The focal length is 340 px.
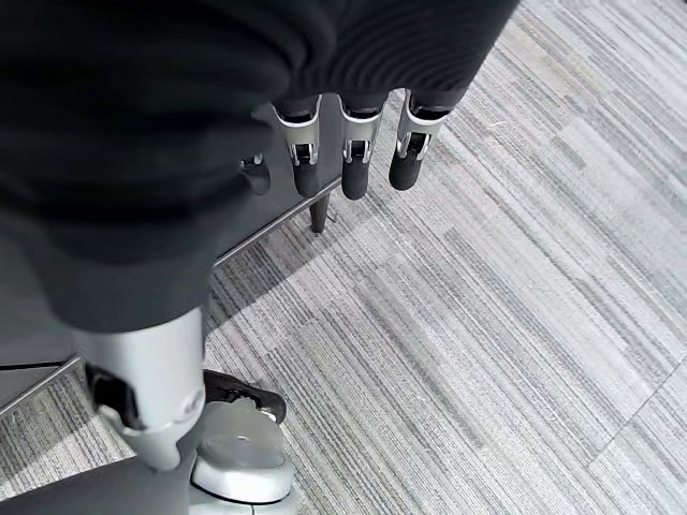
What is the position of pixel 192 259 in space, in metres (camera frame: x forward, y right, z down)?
(0.067, -0.026, -0.003)

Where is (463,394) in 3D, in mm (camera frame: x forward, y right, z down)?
(573, 231, 205)

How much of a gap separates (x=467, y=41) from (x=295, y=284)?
54.9 centimetres

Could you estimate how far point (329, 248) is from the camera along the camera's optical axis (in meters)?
0.629

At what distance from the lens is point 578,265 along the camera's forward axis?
2.071ft

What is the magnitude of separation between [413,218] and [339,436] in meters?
0.410

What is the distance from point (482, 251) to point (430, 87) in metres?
0.609

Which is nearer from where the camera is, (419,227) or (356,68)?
(356,68)

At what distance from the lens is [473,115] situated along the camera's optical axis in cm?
70.7

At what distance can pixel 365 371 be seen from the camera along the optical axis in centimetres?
57.6

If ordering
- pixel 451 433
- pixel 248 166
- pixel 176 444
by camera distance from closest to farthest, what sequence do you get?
1. pixel 176 444
2. pixel 248 166
3. pixel 451 433

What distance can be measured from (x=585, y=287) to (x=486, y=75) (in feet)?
1.581

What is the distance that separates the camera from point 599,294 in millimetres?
619

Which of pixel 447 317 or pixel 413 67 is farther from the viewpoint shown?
pixel 447 317

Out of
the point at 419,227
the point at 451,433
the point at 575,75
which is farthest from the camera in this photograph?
the point at 575,75

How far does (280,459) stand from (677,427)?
0.704 metres

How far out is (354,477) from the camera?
1.764 feet

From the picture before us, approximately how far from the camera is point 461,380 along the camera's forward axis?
578 mm

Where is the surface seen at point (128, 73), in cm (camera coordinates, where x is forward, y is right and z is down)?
(4.5, -2.6, -2.7)

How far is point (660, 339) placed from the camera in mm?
600

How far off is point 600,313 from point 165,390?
752 mm

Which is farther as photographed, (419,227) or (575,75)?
(575,75)

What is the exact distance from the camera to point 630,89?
28.78 inches
